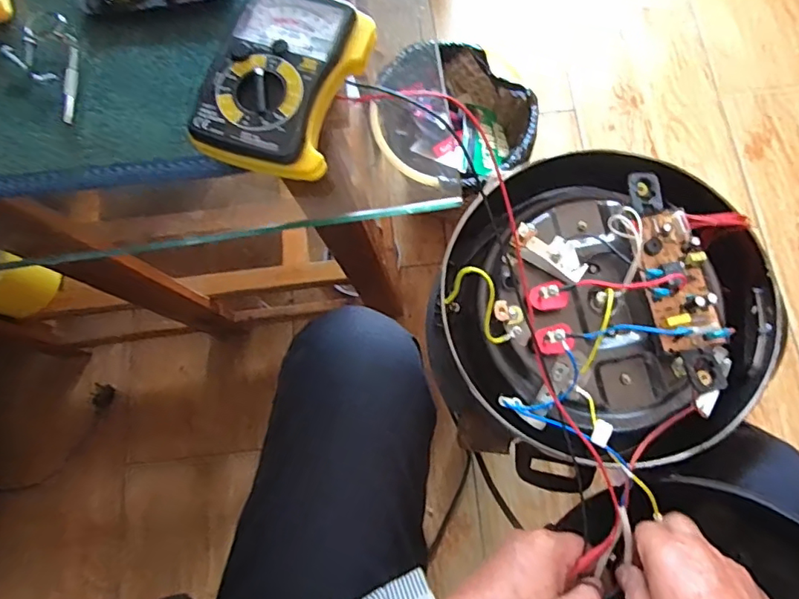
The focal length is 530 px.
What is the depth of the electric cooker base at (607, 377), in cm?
43.4
